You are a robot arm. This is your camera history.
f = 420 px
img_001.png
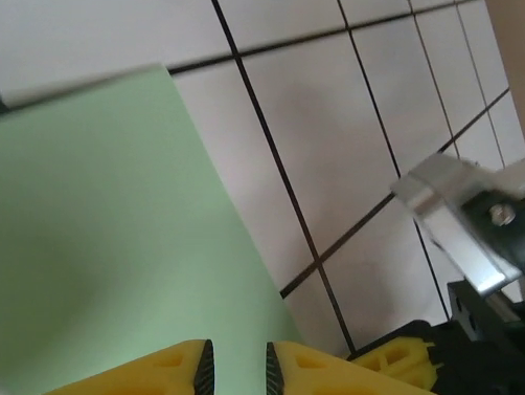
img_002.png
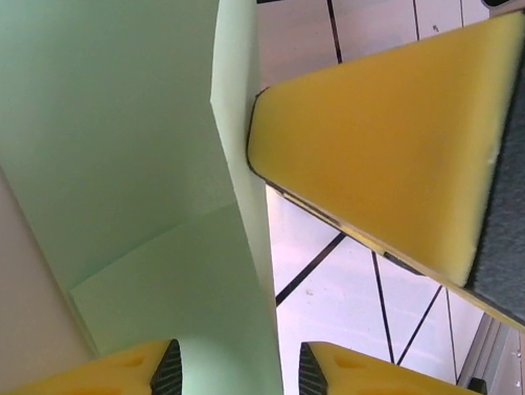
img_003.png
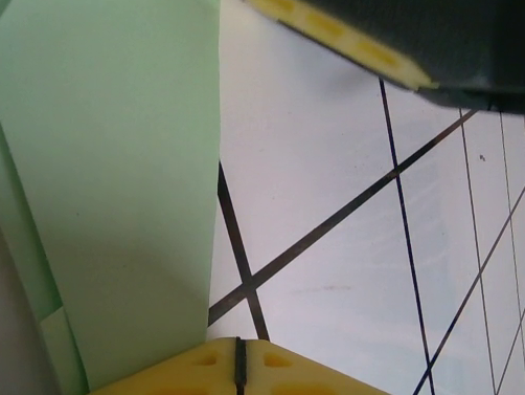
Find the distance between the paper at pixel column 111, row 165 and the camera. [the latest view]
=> about 78 millimeters
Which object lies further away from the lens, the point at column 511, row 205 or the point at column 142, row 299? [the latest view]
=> the point at column 511, row 205
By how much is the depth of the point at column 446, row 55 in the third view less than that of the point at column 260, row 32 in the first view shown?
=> 126 millimeters
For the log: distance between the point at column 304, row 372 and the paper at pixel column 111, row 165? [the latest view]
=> about 53 millimeters
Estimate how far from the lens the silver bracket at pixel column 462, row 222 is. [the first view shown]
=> about 127 millimeters
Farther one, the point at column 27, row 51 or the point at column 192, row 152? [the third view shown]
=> the point at column 192, row 152
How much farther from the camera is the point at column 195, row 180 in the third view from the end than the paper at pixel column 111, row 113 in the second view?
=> 58 millimeters
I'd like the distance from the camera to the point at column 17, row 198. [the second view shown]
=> about 81 millimeters
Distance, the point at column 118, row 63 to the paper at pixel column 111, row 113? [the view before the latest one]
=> about 12 millimeters
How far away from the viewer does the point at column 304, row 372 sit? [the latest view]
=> about 74 millimeters
